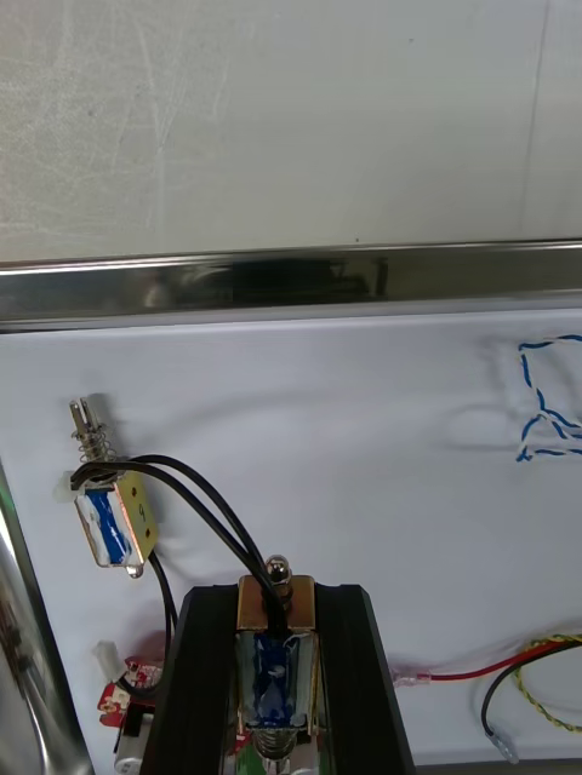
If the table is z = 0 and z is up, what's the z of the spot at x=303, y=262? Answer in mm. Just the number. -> 30
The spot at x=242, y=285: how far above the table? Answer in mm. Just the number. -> 30
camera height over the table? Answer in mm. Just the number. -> 131
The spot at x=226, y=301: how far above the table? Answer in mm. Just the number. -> 29
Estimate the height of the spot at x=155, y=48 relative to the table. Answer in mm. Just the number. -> 0
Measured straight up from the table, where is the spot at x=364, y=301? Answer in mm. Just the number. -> 29
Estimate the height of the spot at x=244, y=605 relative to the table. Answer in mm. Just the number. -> 59
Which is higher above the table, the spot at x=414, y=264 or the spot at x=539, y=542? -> spot at x=414, y=264
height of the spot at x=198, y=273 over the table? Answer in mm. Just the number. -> 30
